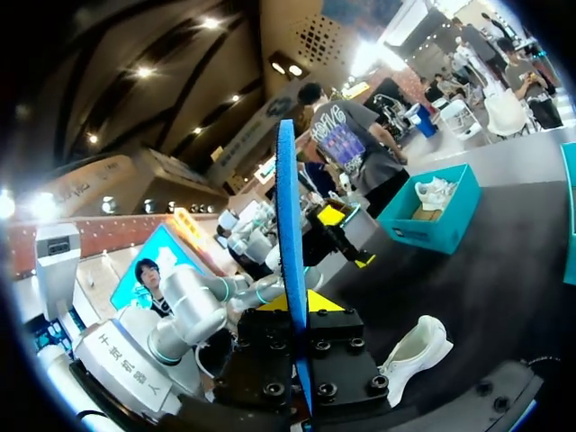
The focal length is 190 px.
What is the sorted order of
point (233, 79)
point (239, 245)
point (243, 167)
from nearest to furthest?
point (239, 245), point (233, 79), point (243, 167)

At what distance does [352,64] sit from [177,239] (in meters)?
6.755

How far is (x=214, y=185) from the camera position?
673.5 cm

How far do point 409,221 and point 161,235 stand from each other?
164.8cm

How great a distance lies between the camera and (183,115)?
165.77 inches

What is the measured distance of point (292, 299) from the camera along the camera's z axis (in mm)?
77

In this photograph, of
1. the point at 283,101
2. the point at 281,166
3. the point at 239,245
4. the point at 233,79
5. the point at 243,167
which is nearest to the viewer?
the point at 281,166

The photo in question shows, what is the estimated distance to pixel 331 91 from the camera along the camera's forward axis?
5.299 meters

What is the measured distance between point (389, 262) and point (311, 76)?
6.813 m

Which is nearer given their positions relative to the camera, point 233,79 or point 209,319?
point 209,319

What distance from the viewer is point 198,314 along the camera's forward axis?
1.220 ft

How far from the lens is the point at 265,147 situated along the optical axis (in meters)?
6.424

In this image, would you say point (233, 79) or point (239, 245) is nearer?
point (239, 245)

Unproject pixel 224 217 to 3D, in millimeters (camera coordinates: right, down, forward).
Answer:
(-893, -48, 2087)

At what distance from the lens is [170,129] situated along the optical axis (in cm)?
419.7

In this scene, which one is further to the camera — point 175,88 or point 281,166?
point 175,88

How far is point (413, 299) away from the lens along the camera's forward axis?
466mm

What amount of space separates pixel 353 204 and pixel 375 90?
5768 millimetres

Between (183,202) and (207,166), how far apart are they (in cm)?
215.9

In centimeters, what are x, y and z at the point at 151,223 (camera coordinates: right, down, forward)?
(-347.5, 5.1, 340.3)

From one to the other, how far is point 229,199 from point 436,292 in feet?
23.543

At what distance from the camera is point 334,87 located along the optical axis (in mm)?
5203

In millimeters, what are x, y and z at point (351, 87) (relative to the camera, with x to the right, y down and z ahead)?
(1682, -4474, 5031)
